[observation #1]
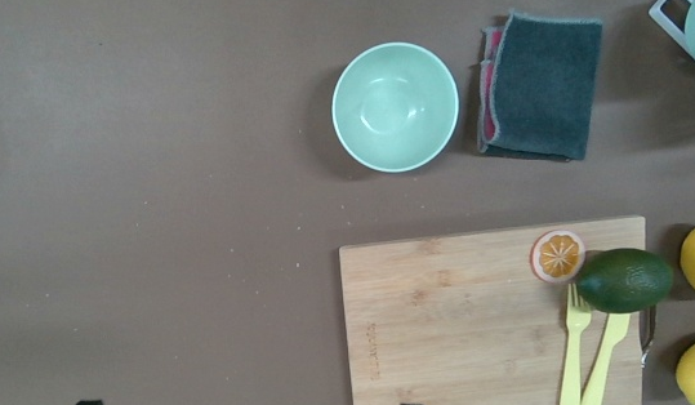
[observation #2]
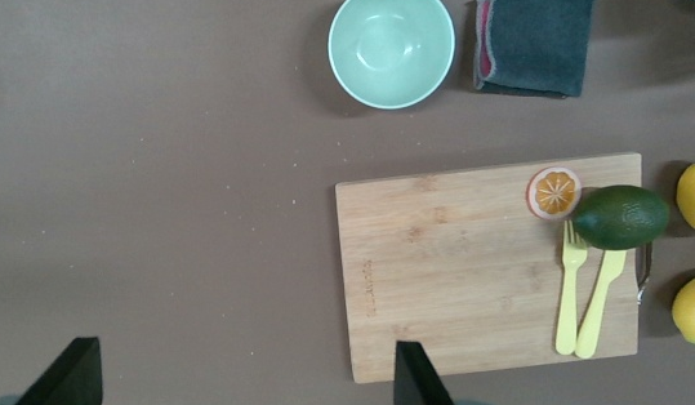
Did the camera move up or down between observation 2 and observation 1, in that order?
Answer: Up
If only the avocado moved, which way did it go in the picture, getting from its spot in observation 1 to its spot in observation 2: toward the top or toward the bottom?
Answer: Toward the top
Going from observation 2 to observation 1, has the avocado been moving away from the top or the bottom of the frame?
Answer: The top
